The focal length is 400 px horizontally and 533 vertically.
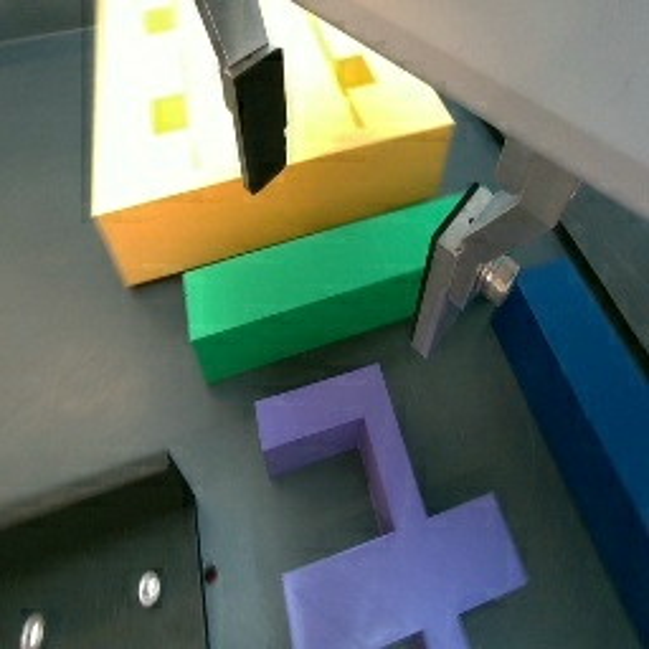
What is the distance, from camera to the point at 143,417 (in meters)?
0.23

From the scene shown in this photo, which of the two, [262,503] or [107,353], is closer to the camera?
[262,503]

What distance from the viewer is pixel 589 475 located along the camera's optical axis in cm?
19.5

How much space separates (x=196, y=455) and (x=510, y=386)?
0.19 metres

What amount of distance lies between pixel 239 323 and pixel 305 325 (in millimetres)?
39

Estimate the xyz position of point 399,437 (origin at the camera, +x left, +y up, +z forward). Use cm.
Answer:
(-4.0, -4.1, 19.2)

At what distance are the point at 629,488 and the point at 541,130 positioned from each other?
0.17 metres

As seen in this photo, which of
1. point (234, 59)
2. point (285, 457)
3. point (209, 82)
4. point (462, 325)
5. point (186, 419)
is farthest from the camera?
point (209, 82)

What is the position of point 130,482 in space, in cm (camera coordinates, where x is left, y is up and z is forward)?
(7.9, -5.0, 16.6)

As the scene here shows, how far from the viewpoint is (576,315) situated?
216mm

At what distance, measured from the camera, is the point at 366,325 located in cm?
25.1

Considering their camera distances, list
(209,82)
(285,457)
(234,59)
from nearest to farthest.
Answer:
(234,59)
(285,457)
(209,82)

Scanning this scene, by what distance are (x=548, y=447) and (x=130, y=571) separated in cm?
22.6

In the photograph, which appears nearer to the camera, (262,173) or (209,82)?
(262,173)

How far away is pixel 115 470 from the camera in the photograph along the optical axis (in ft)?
0.55

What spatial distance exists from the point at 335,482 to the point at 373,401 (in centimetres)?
4.1

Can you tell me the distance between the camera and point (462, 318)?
0.26 m

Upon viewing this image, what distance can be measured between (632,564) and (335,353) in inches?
6.45

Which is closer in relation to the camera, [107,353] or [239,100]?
[239,100]

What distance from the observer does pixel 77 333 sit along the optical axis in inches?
9.93

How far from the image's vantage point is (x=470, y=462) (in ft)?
0.71

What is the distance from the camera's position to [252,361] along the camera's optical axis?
9.31 inches

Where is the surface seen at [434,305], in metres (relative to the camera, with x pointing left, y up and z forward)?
(-0.038, 0.005, 0.128)
